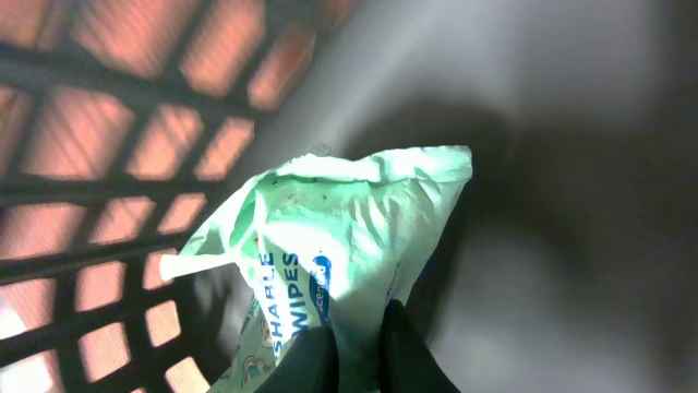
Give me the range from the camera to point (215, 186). About 142 millimetres
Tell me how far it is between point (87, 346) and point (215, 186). About 74 millimetres
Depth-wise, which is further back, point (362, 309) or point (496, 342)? Point (496, 342)
